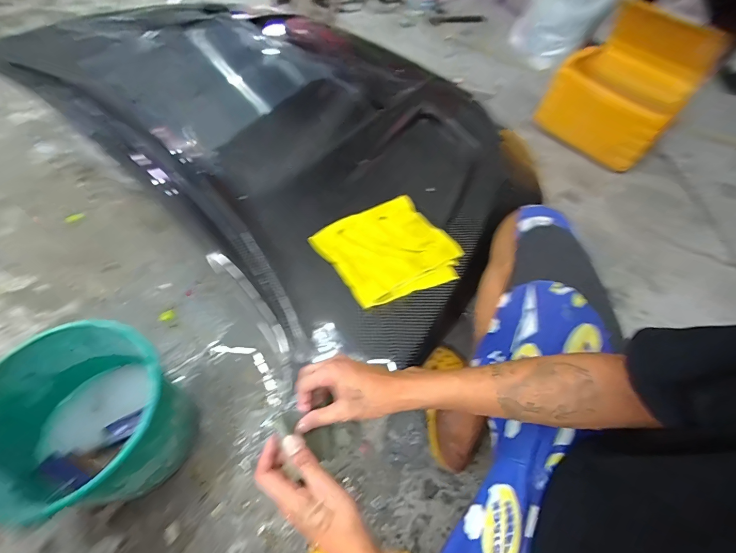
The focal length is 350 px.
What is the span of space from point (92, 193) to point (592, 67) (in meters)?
1.720

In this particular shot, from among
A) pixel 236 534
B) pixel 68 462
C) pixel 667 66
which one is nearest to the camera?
pixel 68 462

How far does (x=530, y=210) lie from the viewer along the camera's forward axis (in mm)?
542

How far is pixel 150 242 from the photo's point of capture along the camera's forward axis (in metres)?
0.983

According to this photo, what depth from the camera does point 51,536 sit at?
64.2 cm

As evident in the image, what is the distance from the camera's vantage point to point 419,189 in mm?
788

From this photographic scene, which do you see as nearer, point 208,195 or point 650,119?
point 208,195

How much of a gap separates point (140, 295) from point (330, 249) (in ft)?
1.919

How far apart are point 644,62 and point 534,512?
138.7 centimetres

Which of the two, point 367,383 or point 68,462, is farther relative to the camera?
point 68,462

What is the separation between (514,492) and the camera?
41.0 centimetres

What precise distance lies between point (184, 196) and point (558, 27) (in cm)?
166.5

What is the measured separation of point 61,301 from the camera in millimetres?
891

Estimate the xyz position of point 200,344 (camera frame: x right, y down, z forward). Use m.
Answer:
(-0.402, 0.163, 0.852)

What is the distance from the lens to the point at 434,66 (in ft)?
5.730

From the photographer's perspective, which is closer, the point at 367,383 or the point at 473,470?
the point at 367,383

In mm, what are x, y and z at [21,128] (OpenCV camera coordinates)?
(-1210, -514, 1238)

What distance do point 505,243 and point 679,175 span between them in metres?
1.262

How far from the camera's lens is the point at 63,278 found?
3.021 ft

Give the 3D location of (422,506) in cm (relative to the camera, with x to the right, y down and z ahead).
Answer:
(10.7, 44.9, 69.2)

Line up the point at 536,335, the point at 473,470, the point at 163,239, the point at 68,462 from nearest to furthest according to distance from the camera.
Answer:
the point at 536,335, the point at 68,462, the point at 473,470, the point at 163,239

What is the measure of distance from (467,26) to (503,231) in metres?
1.601

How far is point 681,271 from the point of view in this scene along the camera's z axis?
103.4cm
